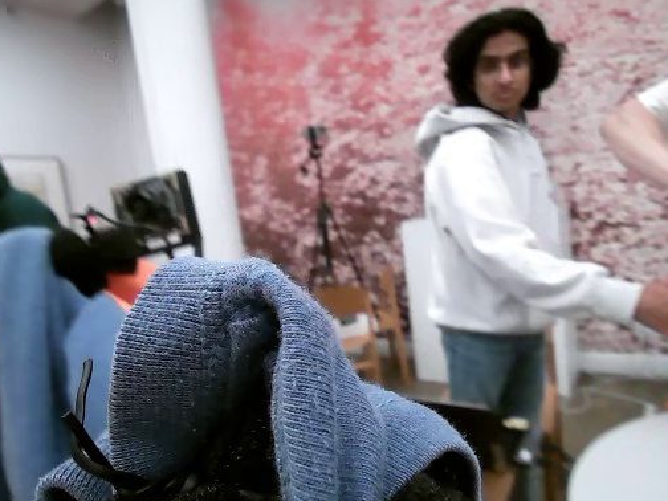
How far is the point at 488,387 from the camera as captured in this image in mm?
929

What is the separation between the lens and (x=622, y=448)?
599mm

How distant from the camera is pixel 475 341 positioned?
2.977ft

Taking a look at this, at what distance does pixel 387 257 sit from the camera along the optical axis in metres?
2.552

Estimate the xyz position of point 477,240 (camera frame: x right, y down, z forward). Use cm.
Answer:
(24.8, -1.7, 78.4)

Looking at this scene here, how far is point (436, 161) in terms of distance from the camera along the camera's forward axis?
33.78 inches

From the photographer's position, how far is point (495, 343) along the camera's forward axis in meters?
0.897

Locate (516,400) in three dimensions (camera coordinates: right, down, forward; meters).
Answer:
(0.388, 0.320, 0.957)

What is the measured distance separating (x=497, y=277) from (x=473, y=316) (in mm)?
127

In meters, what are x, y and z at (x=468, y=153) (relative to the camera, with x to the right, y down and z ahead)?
(0.238, -0.172, 0.811)

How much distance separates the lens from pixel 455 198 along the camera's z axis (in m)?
0.806

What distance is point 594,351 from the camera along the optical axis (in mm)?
2238

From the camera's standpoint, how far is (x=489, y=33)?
824 mm
